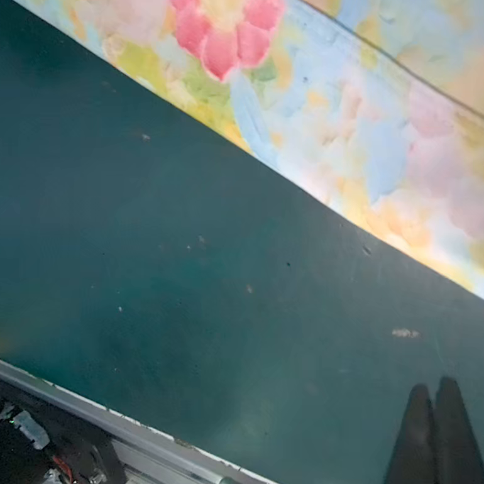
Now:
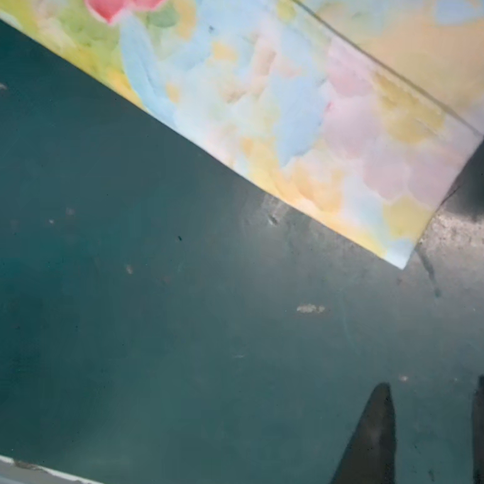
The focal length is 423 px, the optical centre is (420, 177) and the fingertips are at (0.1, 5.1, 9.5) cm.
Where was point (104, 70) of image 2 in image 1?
[219, 122]
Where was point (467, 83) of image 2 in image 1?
out of view
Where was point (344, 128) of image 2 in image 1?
[428, 168]
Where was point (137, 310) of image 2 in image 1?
[257, 324]
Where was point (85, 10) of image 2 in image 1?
[202, 71]
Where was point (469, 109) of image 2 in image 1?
out of view
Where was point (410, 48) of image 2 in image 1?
out of view
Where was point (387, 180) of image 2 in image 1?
[473, 218]
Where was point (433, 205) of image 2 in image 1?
out of view
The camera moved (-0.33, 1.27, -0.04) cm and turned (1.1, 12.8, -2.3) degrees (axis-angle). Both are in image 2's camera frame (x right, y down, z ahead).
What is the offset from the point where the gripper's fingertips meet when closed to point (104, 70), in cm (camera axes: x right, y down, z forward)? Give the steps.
Match in image 1: (219, 122)
Lens distortion: small, but non-square pixels can throw off triangulation
Estimated depth ≈ 13.7 cm
Right of the camera ≈ -10.3 cm
Down from the camera ≈ -3.2 cm
Offset = (right, down, depth) - fingertips = (-10.3, -3.2, 13.7) - (0.1, 5.1, 9.5) = (-10.4, -8.3, 4.2) cm
Is that point where the fingertips would close? no
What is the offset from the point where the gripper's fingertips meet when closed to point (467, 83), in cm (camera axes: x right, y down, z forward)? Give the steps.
Match in image 1: out of view, so can't triangulate
Estimated depth ≈ 11.5 cm
Right of the camera ≈ 1.3 cm
Down from the camera ≈ -2.4 cm
Offset = (right, down, depth) - fingertips = (1.3, -2.4, 11.5) - (0.1, 5.1, 9.5) = (1.2, -7.5, 2.0) cm
Is that point where the fingertips would close? no
